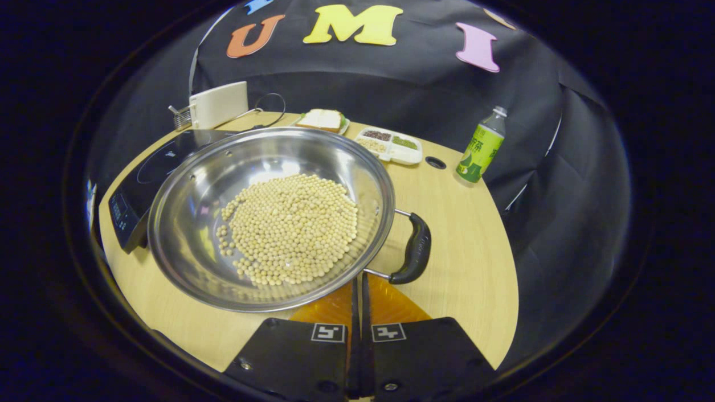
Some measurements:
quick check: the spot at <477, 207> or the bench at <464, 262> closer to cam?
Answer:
the bench at <464, 262>
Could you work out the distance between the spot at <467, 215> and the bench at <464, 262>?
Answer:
11.2 centimeters
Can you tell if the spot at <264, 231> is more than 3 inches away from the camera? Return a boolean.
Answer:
true
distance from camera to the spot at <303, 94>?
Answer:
60.3 centimeters
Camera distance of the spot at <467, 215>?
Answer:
28.3 centimeters
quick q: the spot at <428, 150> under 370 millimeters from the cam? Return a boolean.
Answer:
false
